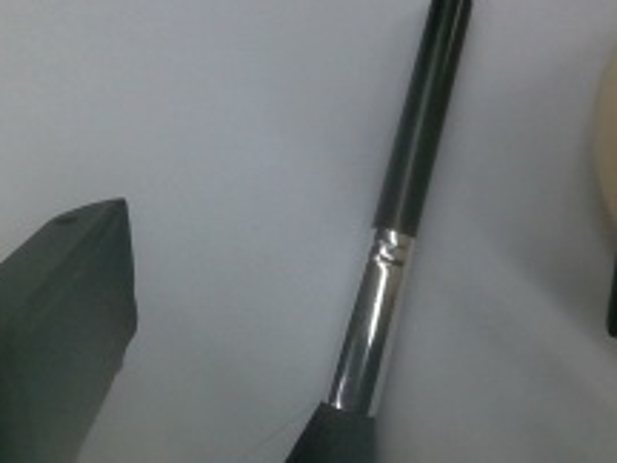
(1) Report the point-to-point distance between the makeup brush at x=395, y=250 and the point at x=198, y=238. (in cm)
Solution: 5.7
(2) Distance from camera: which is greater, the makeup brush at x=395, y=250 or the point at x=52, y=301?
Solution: makeup brush at x=395, y=250
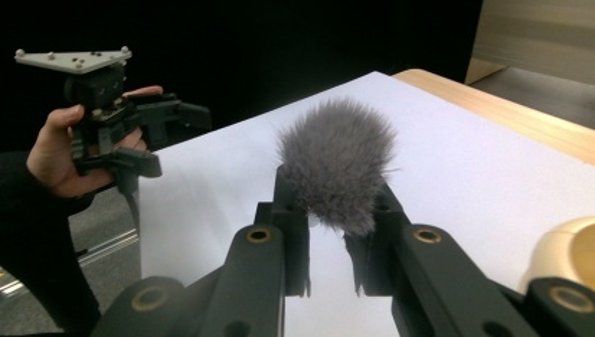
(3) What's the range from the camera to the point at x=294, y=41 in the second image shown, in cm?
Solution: 101.1
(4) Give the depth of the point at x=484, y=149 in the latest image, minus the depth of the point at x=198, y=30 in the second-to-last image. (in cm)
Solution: 21.6
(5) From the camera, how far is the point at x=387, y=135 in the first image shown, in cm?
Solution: 17.5
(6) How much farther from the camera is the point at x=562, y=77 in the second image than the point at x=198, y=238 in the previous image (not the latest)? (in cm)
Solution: 111.2
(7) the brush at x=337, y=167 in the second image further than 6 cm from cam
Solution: yes
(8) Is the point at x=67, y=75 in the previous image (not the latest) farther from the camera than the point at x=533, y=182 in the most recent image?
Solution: no
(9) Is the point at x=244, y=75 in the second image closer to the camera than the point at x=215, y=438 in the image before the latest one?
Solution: no
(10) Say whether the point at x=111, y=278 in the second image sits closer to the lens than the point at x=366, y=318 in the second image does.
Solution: no
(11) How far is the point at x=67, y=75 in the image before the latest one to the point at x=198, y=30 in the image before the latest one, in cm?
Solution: 4.4
